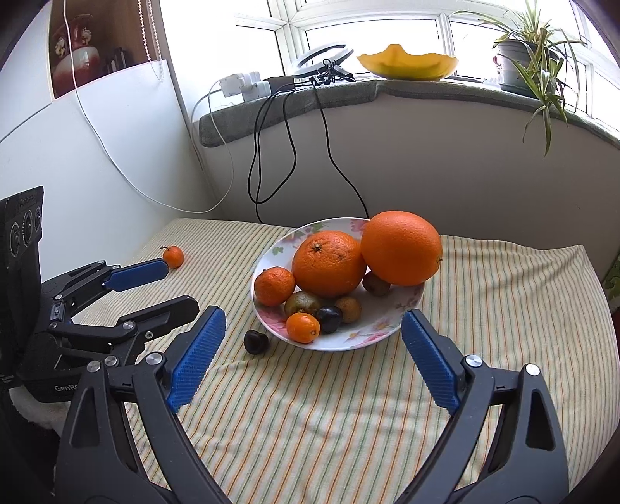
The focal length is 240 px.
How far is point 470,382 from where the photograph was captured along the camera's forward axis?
0.056 m

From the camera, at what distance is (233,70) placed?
0.576 m

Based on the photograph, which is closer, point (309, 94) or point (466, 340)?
point (466, 340)

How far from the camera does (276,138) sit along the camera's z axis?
1.435 feet

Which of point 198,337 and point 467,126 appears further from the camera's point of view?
point 467,126

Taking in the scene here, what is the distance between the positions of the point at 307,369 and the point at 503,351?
189 mm

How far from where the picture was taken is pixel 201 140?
0.494 metres

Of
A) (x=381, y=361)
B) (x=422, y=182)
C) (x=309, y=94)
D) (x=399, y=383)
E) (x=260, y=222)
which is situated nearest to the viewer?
(x=399, y=383)

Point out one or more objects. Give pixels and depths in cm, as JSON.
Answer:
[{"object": "kumquat", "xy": [303, 328], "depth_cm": 17.6}, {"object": "small mandarin", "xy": [173, 256], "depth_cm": 34.0}, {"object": "flowered plate", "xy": [372, 333], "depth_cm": 18.2}]

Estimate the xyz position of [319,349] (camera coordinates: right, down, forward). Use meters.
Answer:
(0.006, 0.081, 0.175)

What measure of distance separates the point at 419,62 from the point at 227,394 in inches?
19.59

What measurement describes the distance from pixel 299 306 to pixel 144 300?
0.897 feet

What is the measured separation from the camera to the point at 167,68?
38.4cm

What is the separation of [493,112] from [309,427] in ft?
1.560

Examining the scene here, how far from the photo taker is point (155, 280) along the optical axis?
0.171 m

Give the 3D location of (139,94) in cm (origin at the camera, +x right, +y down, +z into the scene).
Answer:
(-38.7, -33.8, 34.6)

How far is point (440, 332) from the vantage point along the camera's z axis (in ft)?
0.622

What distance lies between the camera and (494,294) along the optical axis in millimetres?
200
